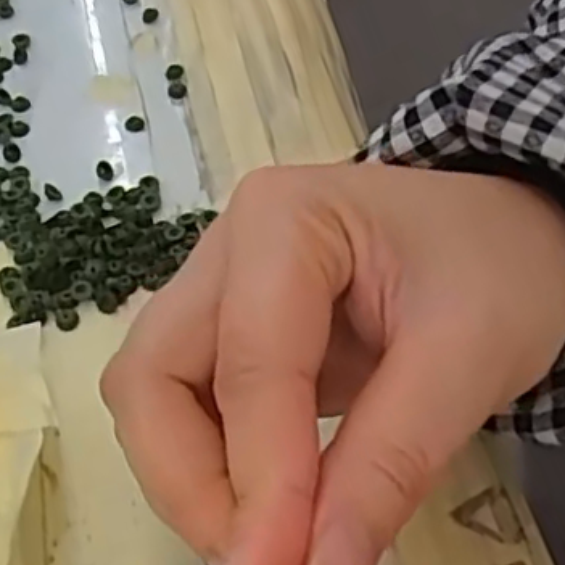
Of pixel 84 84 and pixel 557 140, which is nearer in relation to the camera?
pixel 557 140

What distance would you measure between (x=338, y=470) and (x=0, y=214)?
0.588 ft

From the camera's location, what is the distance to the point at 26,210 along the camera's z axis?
0.305m

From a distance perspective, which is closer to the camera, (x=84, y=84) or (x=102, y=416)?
(x=102, y=416)

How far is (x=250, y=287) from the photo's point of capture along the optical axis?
185 mm

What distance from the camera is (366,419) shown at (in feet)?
0.582

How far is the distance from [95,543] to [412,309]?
115mm

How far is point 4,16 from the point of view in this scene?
365 millimetres

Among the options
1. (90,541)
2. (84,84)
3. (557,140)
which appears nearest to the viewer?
(557,140)

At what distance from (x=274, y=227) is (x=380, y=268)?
0.076ft

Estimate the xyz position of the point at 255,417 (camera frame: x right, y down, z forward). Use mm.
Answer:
(-5, 24, 168)

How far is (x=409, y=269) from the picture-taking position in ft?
0.631

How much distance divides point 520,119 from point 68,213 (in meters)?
0.157

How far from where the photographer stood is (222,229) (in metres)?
0.198

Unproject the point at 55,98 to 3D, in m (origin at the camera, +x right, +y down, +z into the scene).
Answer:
(-0.086, -0.070, 0.339)

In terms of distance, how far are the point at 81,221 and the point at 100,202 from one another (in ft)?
0.037

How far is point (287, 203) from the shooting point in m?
0.193

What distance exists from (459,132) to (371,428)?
0.289ft

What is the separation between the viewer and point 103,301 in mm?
289

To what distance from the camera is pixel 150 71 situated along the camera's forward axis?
349 mm

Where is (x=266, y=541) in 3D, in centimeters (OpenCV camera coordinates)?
(-0.3, 4.2, 15.9)

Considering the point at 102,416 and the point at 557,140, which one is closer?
the point at 557,140

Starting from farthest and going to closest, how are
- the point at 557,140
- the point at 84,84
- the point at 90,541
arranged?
1. the point at 84,84
2. the point at 90,541
3. the point at 557,140
